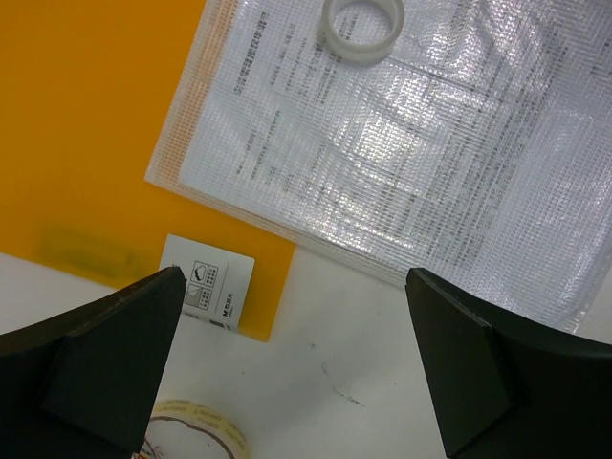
### Would pulling the tape roll at pixel <185, 429> to the left bring it closer to the centre of the photo?
[1] yes [2] no
[2]

### Going to the orange folder at pixel <90, 69> after the tape roll at pixel <185, 429>, would the gripper head left or right?
[1] right [2] left
[2]

